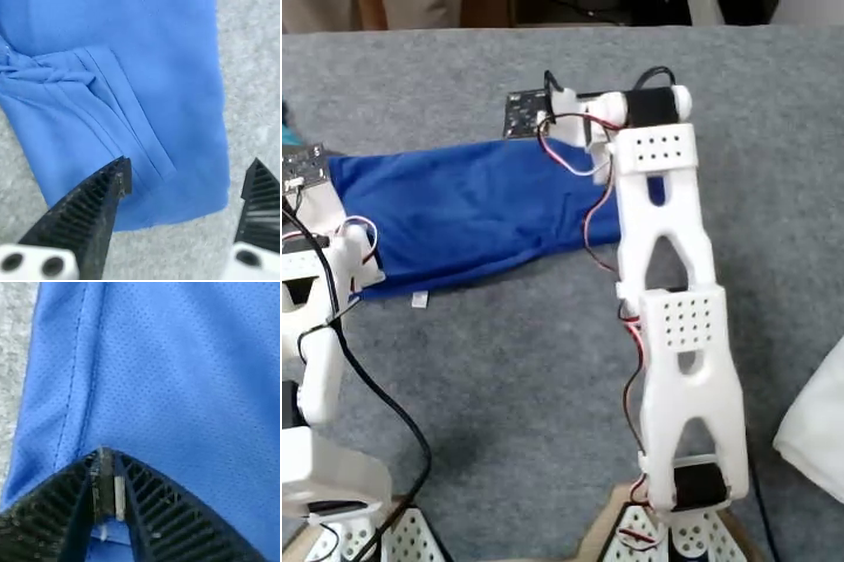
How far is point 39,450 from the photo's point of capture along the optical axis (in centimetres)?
12.9

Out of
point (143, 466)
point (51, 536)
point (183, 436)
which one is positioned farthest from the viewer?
point (183, 436)

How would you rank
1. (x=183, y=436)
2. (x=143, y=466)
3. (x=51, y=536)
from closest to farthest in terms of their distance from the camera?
(x=51, y=536) < (x=143, y=466) < (x=183, y=436)

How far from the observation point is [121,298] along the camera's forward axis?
5.12 inches

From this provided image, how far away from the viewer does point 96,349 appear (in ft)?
0.427

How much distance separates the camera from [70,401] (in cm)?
13.0

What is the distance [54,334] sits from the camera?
128 millimetres

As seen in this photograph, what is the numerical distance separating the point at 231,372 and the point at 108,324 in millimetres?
40

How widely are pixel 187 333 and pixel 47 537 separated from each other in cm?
7.2

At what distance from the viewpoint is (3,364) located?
0.131 m

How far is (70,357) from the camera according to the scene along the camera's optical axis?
13.0 centimetres

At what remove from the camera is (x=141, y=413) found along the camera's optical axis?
0.134 meters

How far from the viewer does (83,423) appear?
131 mm

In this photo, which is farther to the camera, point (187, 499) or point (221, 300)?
point (221, 300)

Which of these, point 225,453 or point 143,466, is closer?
point 143,466

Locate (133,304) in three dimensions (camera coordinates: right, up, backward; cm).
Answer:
(-0.2, 3.5, -13.0)

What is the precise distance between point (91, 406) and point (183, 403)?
2.8 cm

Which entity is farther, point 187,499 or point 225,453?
point 225,453

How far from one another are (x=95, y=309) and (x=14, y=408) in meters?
0.039

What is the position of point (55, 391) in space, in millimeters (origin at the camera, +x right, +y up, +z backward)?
(-25, 9, -130)

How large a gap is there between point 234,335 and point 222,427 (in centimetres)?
2.8

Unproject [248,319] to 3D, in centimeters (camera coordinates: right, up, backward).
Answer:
(3.3, 3.1, -13.3)
